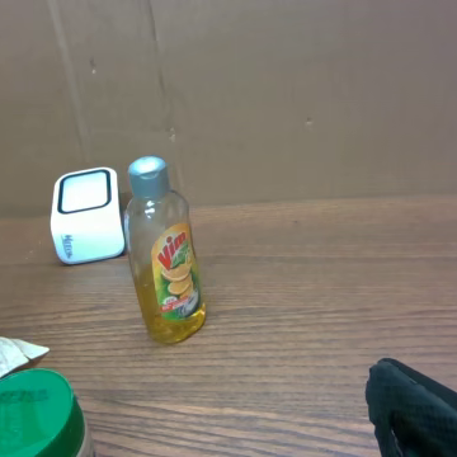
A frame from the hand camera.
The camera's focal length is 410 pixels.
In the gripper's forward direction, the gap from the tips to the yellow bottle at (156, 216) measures 23.2 centimeters.
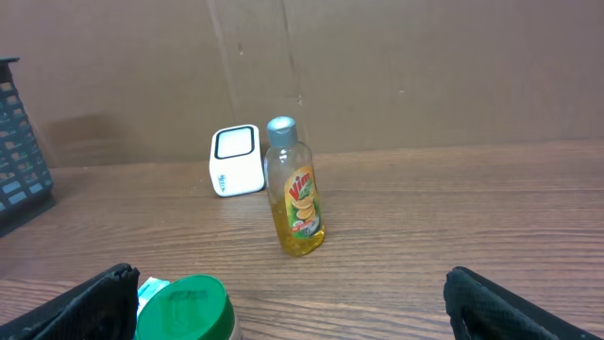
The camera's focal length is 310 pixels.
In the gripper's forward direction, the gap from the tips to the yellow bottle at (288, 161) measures 23.2 centimeters.
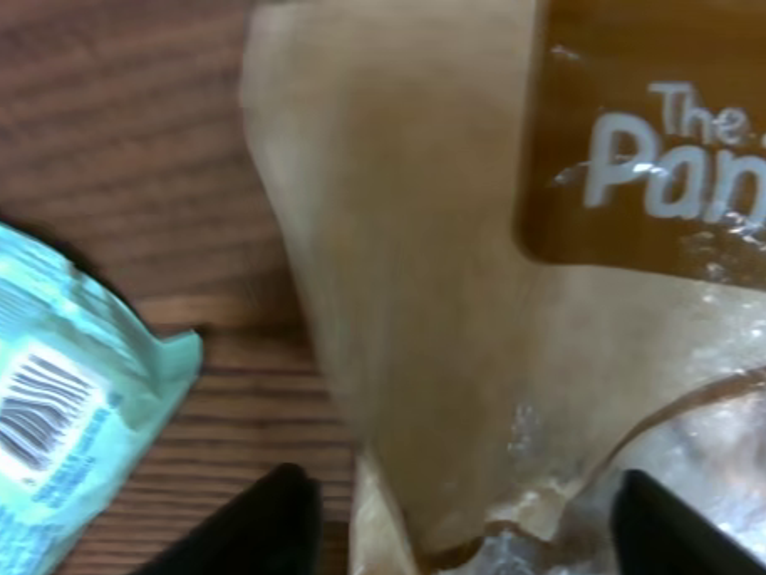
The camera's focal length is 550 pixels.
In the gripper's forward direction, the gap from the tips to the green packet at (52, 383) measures 1.4 centimeters.
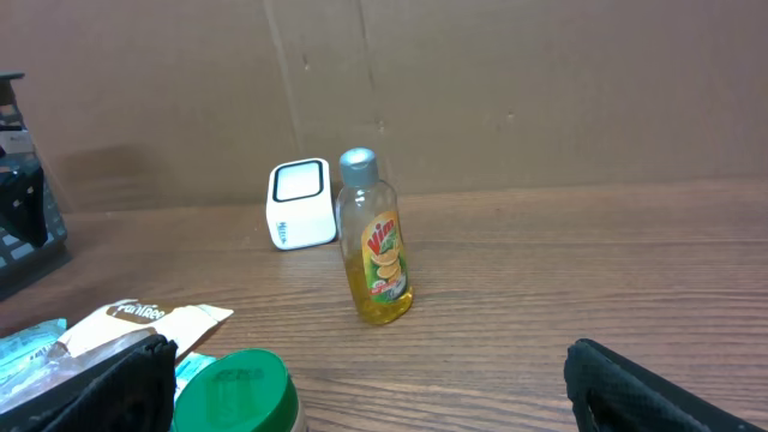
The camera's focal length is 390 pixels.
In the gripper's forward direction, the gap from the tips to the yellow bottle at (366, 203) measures 23.2 centimeters.
